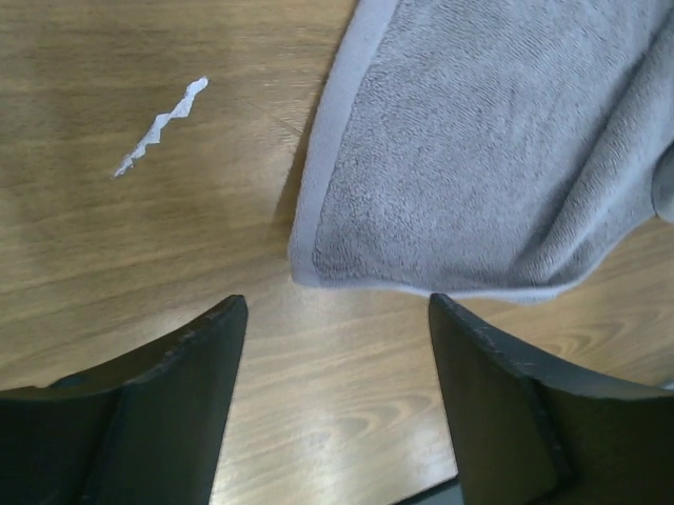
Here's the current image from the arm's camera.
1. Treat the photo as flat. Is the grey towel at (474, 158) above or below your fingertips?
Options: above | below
above
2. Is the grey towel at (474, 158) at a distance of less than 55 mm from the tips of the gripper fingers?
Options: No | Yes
No
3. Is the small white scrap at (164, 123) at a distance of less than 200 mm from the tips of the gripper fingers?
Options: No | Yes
Yes
